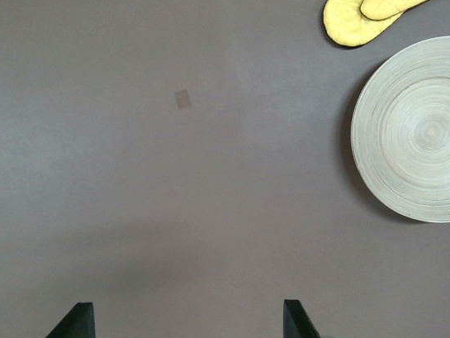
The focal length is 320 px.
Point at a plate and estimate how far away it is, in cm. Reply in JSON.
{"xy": [418, 130], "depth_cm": 53.9}
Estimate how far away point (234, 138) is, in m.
0.563
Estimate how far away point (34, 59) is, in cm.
56.6
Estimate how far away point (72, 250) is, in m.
0.597
